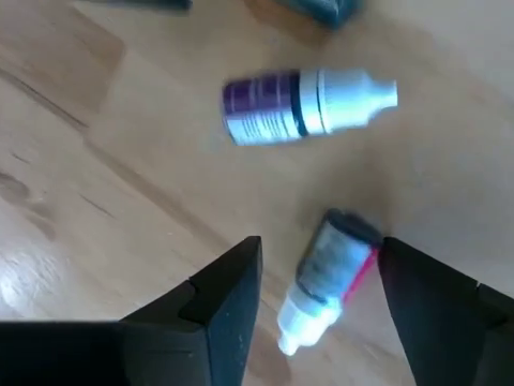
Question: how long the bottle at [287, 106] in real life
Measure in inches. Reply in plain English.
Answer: Roughly 1.7 inches.

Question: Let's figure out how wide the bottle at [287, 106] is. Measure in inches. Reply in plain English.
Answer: Roughly 0.6 inches.

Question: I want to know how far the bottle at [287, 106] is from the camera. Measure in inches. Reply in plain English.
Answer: Its depth is about 3.3 inches.

